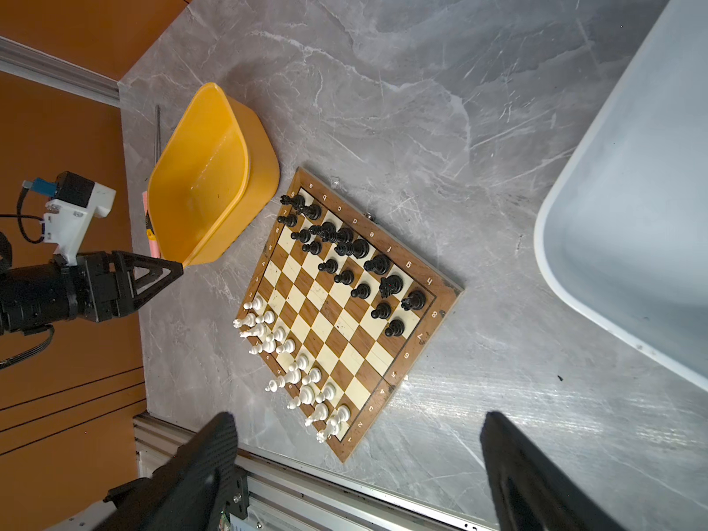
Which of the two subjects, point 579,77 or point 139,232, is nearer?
point 579,77

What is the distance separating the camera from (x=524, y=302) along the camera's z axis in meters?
0.255

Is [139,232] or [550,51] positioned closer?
[550,51]

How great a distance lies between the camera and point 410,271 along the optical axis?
0.969 feet

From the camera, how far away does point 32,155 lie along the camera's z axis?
60.5 centimetres

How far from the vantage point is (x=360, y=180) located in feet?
1.113

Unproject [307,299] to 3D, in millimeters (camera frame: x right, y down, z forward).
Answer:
(-57, 39, 372)

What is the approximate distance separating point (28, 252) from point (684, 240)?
94.1cm

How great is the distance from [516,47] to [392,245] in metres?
0.193

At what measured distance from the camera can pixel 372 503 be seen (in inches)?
14.22

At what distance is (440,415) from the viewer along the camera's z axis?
30.2 cm

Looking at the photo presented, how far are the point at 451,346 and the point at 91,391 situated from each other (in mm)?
777

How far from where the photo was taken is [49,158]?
0.626 meters

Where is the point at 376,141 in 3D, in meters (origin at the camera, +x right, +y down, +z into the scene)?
(0.025, -0.128, 0.325)

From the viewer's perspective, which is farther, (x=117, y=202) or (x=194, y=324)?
(x=117, y=202)

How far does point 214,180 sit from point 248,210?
0.446ft

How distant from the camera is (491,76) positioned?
0.259 metres
